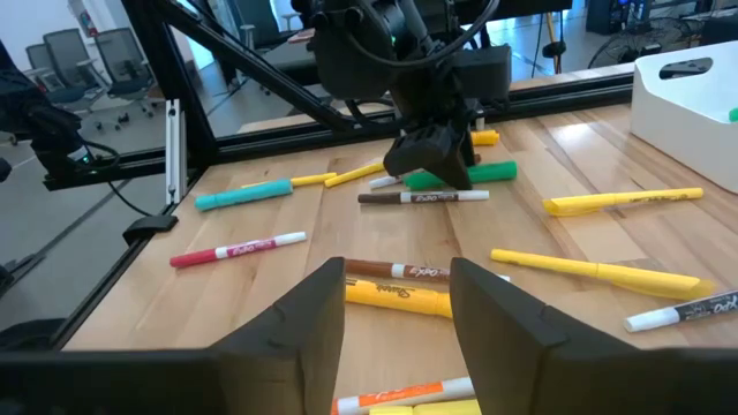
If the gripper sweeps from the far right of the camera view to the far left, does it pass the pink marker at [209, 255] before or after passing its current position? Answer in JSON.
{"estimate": "after"}

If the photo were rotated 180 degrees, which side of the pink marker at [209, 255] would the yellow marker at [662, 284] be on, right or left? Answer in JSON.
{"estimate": "left"}

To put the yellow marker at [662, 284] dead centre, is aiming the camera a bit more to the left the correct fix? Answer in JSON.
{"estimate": "no"}

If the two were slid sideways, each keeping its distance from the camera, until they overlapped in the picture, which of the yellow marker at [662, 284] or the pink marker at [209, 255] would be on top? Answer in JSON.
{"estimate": "the yellow marker"}

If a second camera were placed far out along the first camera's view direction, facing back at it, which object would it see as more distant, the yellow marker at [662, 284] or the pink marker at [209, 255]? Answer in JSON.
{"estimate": "the yellow marker"}

